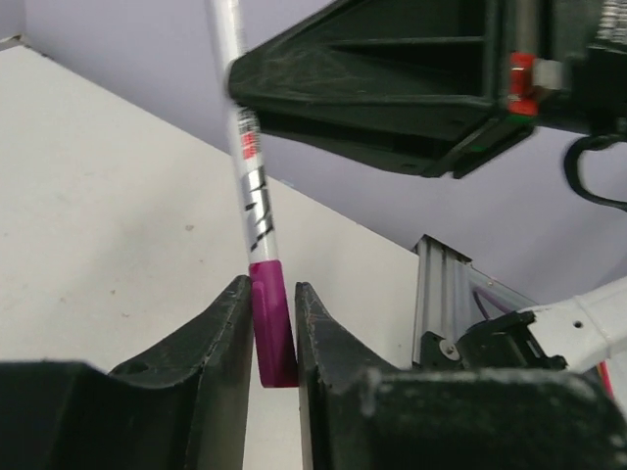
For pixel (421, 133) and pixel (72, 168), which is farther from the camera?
Pixel (72, 168).
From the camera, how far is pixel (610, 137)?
About 16.3 cm.
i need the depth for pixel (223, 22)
About 14.0 cm.
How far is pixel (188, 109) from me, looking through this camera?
About 67.8 cm.
